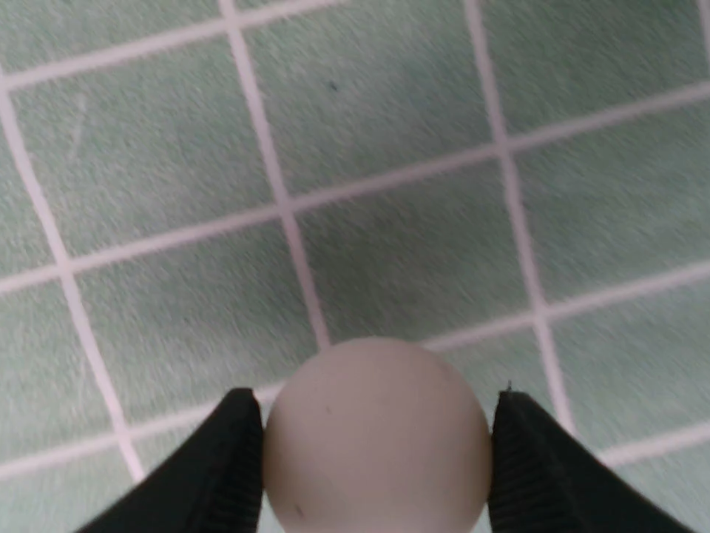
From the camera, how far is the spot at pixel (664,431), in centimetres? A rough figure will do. I'd estimate 16 centimetres.
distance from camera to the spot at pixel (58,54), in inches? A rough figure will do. Looks like 6 inches.
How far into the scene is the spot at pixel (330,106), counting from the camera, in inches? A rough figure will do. I'd say 6 inches.
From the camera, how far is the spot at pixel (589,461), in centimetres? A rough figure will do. 9 centimetres or so.
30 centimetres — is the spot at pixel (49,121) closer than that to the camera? yes
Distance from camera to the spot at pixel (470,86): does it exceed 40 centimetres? no
